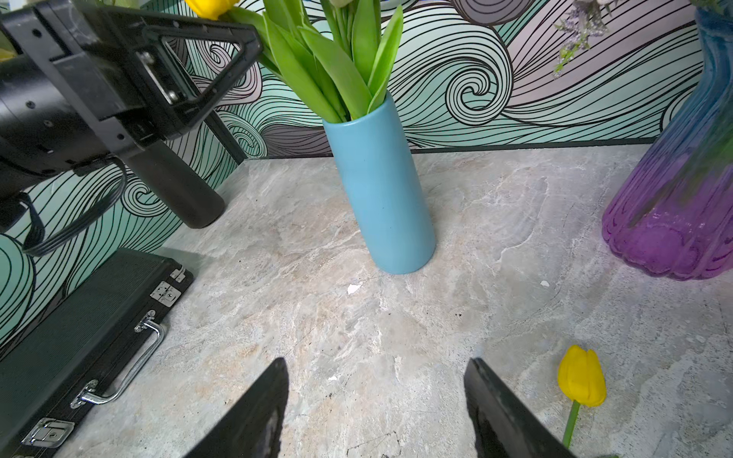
When the purple vase seen at [668, 216] is pulled away from the blue vase seen at [370, 148], which side of the purple vase seen at [668, 216] goes last, left or right?
left
Looking from the camera, where would a wedge on the purple vase seen at [668, 216] stop it from drifting sideways into the blue vase seen at [370, 148], left or right?
left
Which way should the black case seen at [85, 342] slide to reach the nearer side edge of the photo, left or right?
left
